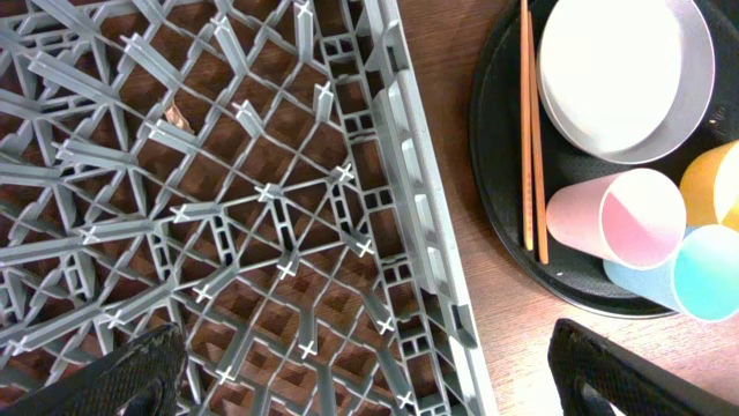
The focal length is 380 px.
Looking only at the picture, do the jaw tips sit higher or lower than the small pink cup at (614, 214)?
Lower
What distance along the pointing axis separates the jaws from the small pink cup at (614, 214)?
8 inches
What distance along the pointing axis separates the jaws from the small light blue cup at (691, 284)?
7 inches
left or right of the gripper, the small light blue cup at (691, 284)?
Right
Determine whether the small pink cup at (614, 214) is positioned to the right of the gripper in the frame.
Yes
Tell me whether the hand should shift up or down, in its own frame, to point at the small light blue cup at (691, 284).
Down
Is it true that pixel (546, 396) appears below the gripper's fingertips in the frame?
Yes
